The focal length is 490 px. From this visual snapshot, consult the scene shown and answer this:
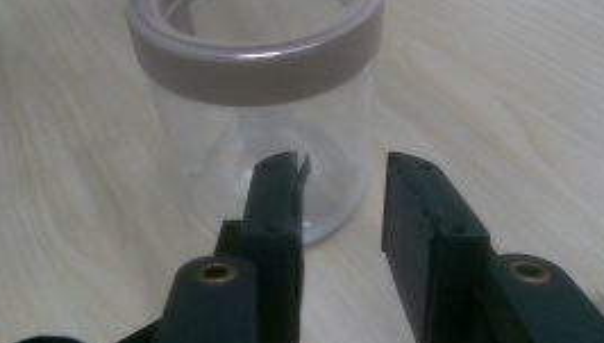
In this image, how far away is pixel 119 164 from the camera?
22.9cm

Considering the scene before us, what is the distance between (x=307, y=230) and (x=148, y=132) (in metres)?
0.102

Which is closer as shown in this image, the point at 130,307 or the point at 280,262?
the point at 280,262

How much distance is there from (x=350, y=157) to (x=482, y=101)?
0.103 m

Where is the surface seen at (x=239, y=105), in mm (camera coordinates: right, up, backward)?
(-18, 19, -142)

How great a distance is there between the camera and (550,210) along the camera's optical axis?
20.5 centimetres

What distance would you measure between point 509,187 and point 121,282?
16.4cm

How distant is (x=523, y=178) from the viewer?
0.216 m

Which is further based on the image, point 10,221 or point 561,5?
point 561,5

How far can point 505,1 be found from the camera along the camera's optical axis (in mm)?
314

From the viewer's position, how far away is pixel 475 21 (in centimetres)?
29.9

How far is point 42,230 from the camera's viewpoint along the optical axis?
0.203 m

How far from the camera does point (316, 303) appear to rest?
179 mm

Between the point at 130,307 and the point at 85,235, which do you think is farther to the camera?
the point at 85,235

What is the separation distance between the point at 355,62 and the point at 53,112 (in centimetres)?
18.1

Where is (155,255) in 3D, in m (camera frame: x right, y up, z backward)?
(-0.058, -0.033, -0.194)

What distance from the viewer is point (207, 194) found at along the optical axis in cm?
18.8

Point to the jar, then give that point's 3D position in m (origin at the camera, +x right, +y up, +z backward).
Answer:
(255, 57), at (-0.012, 0.030, -0.128)
